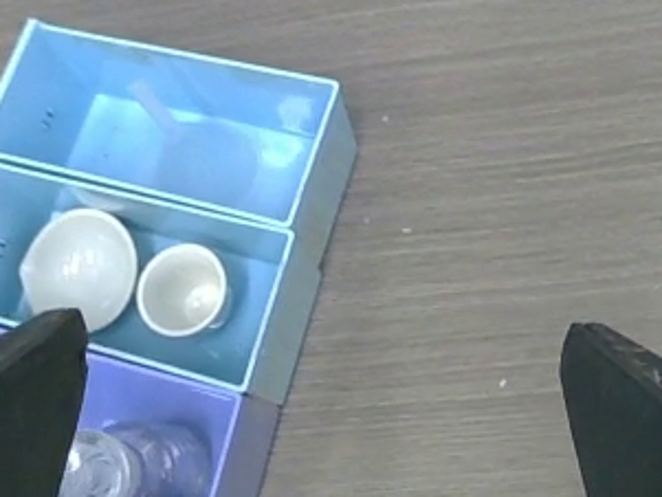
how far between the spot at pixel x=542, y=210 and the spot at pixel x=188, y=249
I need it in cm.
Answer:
17.8 cm.
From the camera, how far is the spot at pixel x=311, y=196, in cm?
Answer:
39.9 cm.
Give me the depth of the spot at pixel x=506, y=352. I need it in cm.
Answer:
41.9 cm.
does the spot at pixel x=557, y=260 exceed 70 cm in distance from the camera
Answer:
No.
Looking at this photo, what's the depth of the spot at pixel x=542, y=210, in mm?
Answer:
435 mm.
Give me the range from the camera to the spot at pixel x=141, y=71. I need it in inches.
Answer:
17.7 in.
